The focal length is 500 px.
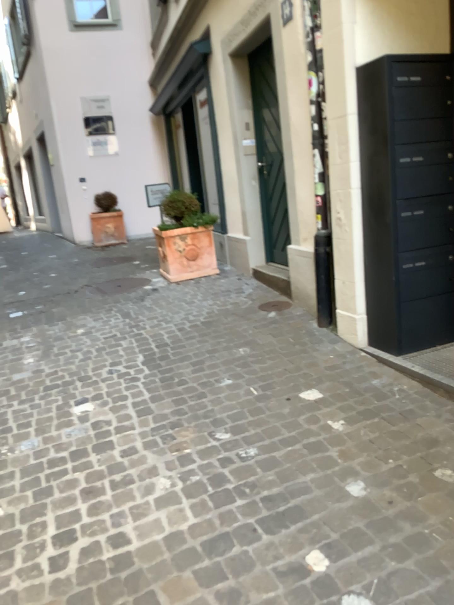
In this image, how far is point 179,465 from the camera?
222 centimetres

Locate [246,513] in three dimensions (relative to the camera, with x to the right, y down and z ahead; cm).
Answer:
(7, 81, 189)

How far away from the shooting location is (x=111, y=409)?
2762 millimetres

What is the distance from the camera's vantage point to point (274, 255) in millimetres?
4883

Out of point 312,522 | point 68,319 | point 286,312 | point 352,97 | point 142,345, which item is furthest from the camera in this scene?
point 68,319

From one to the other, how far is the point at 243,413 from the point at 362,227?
52.5 inches

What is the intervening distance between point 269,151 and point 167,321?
1.99m

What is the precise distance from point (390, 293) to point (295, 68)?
167cm

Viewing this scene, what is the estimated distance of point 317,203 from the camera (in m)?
3.49

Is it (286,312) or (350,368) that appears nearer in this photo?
(350,368)

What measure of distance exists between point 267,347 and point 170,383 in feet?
2.45

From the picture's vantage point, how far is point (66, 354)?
3.59 metres

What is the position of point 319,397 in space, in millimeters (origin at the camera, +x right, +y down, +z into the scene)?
(496, 523, 2691)

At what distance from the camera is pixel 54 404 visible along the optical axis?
286 centimetres

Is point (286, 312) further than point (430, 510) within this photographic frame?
Yes

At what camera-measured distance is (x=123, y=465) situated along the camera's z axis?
2256 millimetres

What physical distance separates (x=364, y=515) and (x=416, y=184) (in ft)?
6.12

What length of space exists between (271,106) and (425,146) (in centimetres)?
213

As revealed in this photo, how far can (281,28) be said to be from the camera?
11.2 feet

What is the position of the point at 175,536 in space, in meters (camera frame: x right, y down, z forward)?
(-0.19, 0.86, 1.82)

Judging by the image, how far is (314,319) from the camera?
3.74 meters

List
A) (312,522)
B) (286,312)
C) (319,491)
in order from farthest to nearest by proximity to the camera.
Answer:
(286,312), (319,491), (312,522)

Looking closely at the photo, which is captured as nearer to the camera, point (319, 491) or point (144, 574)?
point (144, 574)
